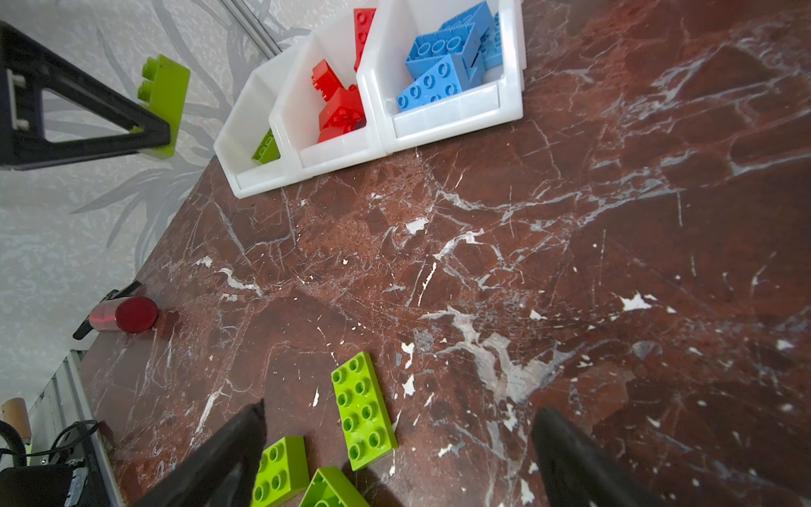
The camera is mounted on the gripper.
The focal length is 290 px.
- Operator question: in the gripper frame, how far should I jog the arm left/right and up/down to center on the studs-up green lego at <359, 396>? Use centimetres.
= left by 2.3, down by 8.7
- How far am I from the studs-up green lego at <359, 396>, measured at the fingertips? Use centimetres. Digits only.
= 11.9
